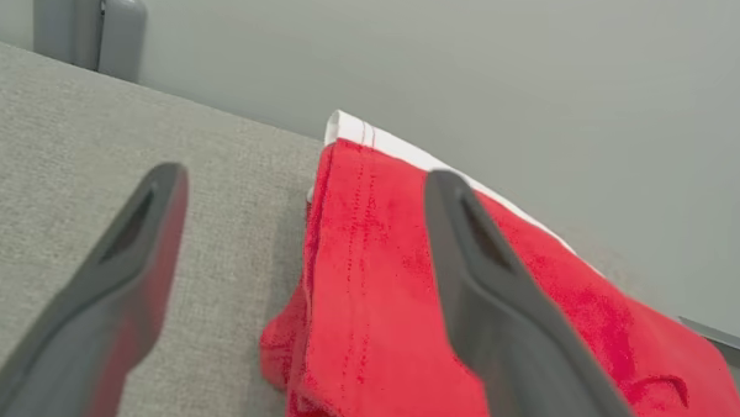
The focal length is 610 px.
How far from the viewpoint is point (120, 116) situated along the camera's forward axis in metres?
0.31

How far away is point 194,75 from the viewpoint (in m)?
0.64

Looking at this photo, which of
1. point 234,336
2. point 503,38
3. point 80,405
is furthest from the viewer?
point 503,38

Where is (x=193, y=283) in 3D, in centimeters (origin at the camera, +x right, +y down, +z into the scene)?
(-7.4, 3.1, 25.1)

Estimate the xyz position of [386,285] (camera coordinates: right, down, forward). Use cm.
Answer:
(0.5, 2.6, 21.6)

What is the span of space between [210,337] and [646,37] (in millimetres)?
512

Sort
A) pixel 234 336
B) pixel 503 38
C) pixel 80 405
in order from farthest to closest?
pixel 503 38 > pixel 234 336 > pixel 80 405

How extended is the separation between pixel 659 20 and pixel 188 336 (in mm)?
519

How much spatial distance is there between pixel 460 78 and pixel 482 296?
1.840 ft

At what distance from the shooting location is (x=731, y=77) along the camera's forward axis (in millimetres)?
604

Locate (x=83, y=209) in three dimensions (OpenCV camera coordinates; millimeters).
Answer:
(-124, 0, 254)

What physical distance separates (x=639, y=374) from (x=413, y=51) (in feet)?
1.39

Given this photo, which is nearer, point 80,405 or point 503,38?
point 80,405

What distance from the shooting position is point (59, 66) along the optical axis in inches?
12.90

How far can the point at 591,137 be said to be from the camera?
2.190 ft

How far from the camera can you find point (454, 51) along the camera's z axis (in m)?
0.60

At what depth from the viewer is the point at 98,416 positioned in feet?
0.23

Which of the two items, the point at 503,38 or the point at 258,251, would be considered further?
the point at 503,38

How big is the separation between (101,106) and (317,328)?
198mm

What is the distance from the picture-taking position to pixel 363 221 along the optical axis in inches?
9.18

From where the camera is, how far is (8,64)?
30.7cm

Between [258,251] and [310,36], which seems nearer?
[258,251]

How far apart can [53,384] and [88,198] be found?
214 millimetres
